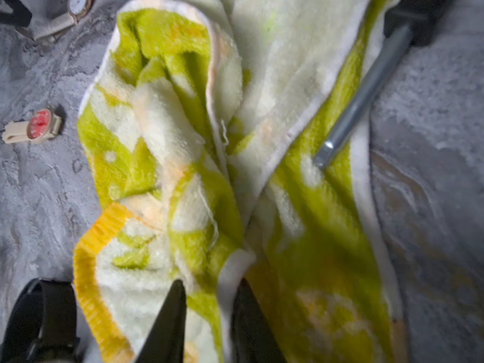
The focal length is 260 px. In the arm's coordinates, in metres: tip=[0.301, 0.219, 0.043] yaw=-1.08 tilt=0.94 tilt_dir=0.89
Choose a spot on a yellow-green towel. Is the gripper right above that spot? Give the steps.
Yellow-green towel: at (171, 100)
Going straight down, the gripper lands at: (211, 295)
Gap right in the picture ≈ -0.027 m
Gap up in the picture ≈ 0.085 m
Picture right, in the arm's axes = (cos(yaw), sin(yaw)) = (cos(-1.08), sin(-1.08)) = (0.471, -0.882)
Picture up, in the arm's axes = (-sin(yaw), cos(yaw)) = (0.882, 0.471)
Move = gap right × picture right + gap up × picture up = -0.027 × (0.471, -0.882) + 0.085 × (0.882, 0.471) = (0.062, 0.064) m
Goal = tip + move = (0.301, 0.219) + (0.062, 0.064) = (0.363, 0.283) m
Distance to move = √(0.062² + 0.064²) = 0.089 m
Lined up (within 0.02 m)? 0.089 ≥ 0.02, so no
